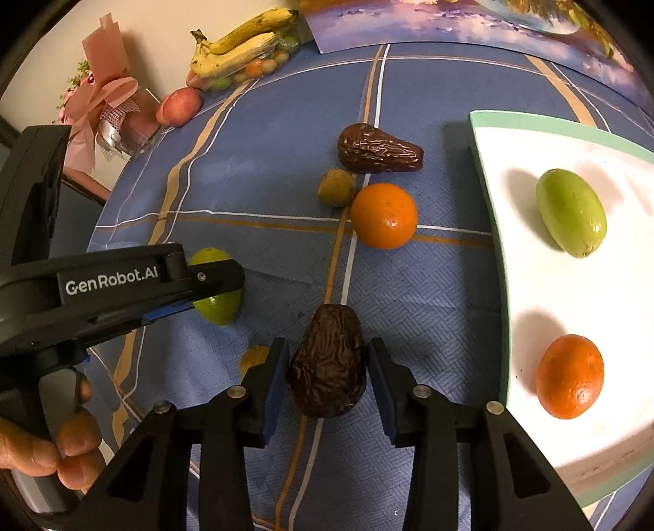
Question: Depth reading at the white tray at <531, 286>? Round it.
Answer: 10 cm

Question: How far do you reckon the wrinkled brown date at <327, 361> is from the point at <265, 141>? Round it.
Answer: 20 cm

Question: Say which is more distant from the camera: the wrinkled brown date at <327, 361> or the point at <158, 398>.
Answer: The point at <158, 398>

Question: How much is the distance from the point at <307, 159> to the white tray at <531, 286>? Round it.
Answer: 17 cm

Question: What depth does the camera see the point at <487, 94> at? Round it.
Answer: 13 cm

